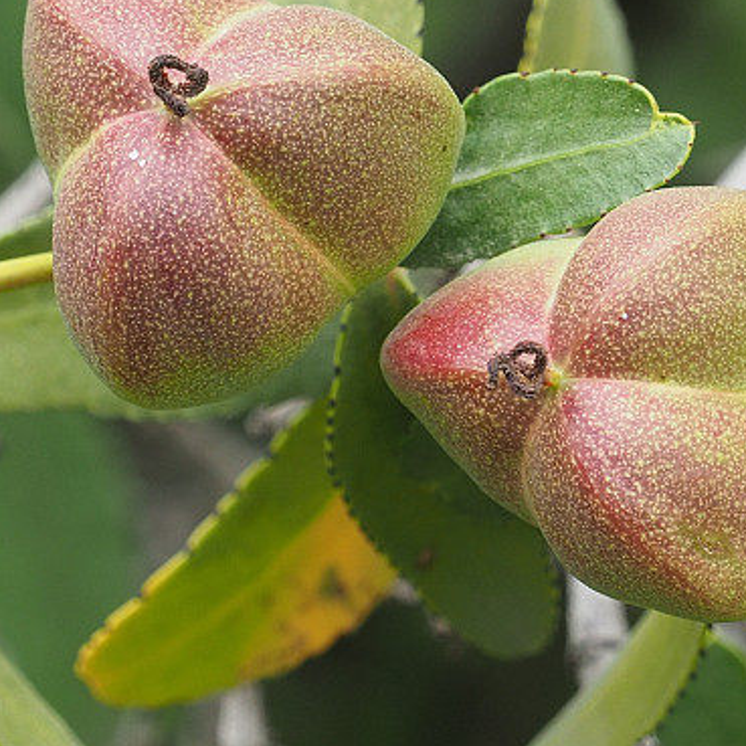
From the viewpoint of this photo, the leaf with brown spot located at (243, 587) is 15 cm away.
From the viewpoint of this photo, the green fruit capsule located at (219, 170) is 12 cm away.
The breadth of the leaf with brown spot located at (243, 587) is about 1 cm.
